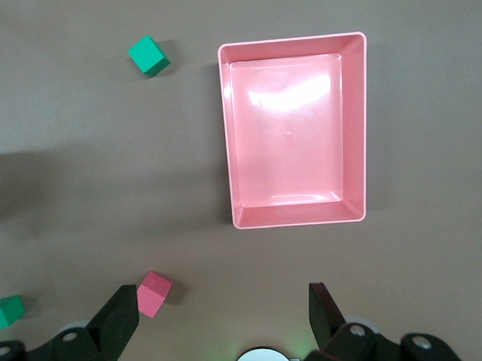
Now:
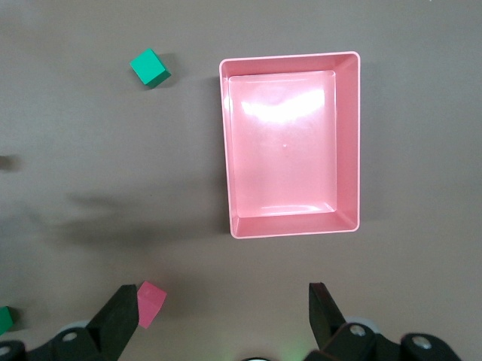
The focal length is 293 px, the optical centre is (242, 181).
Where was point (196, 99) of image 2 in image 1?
[196, 87]
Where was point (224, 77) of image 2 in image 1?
[225, 63]
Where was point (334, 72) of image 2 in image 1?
[339, 55]
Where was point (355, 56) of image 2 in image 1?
[361, 36]
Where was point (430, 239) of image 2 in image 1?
[441, 228]
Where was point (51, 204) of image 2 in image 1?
[56, 195]
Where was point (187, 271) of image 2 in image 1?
[191, 262]
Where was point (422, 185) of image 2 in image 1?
[433, 172]
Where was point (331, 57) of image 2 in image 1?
[336, 39]
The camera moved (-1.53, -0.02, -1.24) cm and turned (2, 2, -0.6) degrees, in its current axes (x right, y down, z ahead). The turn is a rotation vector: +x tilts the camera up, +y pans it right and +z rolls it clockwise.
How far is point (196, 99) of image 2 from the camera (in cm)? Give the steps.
Same point in image 1: (196, 87)
Lens distortion: small
With the camera's turn undone = (196, 87) rotated by (-2, -2, 0.6) degrees = (187, 97)
Disparity in x = 187 - 196 = -9 px, too small to triangulate
Estimated depth ≈ 60.0 cm
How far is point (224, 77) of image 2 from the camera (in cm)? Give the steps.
Same point in image 1: (225, 63)
Lens distortion: small
With the camera's turn undone = (225, 63) rotated by (-2, -2, 0.6) degrees = (216, 74)
Disparity in x = 216 - 224 = -8 px, too small to triangulate
Estimated depth ≈ 56.5 cm
